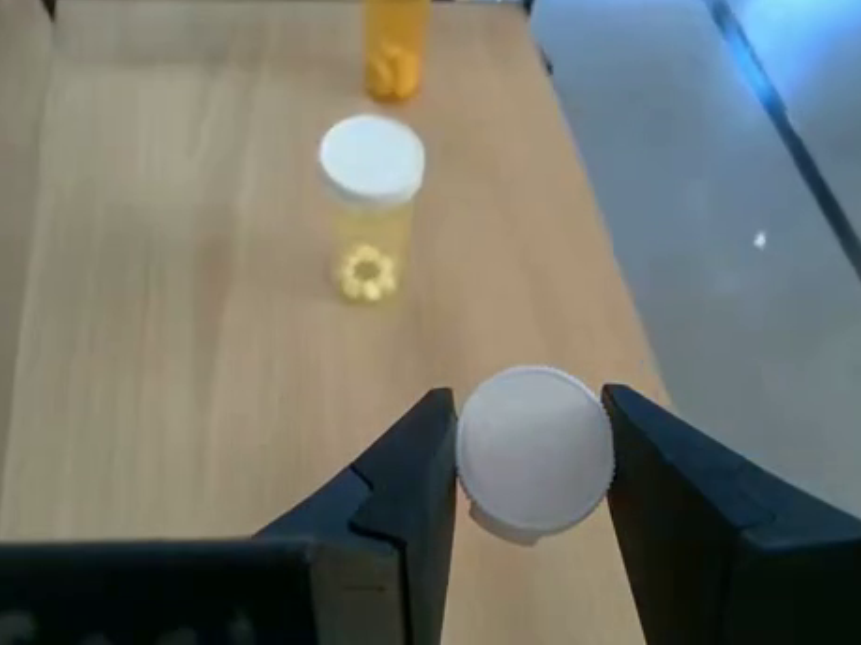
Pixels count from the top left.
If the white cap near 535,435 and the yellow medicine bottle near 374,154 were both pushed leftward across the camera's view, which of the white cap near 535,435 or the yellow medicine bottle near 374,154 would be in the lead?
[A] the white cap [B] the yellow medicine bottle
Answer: B
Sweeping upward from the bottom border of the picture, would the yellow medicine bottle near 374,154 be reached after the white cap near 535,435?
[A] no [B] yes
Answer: B
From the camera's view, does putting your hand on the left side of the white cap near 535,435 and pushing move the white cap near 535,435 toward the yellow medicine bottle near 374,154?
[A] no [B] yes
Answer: A
